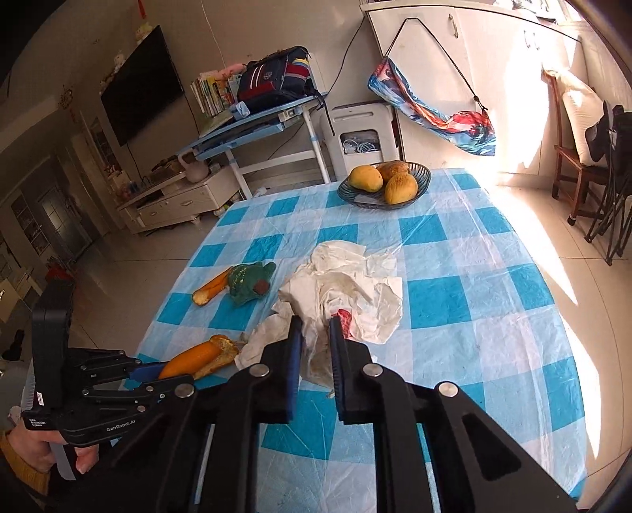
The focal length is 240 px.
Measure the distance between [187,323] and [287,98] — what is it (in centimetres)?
96.3

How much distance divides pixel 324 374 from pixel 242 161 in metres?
1.77

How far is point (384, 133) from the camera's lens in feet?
3.33

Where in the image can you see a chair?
(580,183)

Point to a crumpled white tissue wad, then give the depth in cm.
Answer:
(348, 292), 13.1 cm

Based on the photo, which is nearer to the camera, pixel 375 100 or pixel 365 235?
pixel 365 235

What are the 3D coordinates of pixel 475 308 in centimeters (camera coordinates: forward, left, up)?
(17.9, -14.0, -3.9)

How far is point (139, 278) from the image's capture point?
1.39 m

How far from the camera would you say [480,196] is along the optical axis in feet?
0.94

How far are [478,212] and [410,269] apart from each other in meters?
0.14

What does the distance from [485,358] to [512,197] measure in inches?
48.43

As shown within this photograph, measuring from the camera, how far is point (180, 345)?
248 mm

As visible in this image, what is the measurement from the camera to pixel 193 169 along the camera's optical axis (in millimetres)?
1376

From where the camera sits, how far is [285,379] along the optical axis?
70mm

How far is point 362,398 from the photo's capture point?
0.213 ft

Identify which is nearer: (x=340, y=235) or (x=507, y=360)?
(x=507, y=360)

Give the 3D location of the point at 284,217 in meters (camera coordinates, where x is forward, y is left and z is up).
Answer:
(0.393, 0.053, 0.078)

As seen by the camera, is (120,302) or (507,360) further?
(120,302)

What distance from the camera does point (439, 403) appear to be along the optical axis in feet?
0.18
